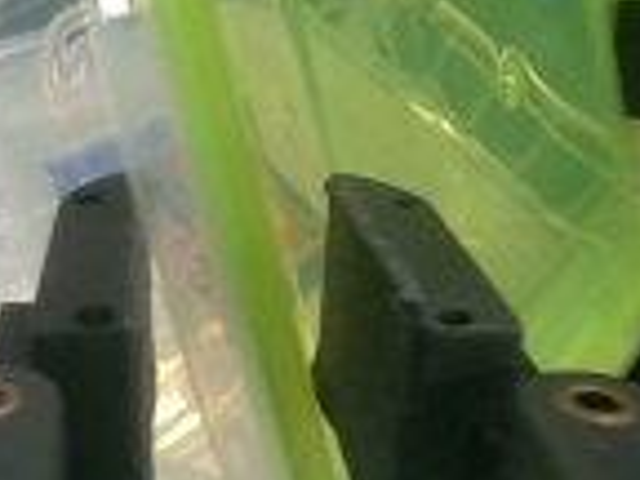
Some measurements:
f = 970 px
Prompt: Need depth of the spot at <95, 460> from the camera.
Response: 8.0cm, roughly.

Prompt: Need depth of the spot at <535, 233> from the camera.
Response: 21.1cm, roughly.

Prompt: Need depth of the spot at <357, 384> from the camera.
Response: 9.4cm, roughly.

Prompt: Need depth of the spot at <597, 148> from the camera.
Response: 21.0cm, roughly.

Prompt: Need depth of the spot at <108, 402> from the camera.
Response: 8.0cm, roughly.

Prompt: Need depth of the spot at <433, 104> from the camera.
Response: 19.7cm, roughly.

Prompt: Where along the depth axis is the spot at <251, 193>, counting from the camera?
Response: That's 10.0cm.

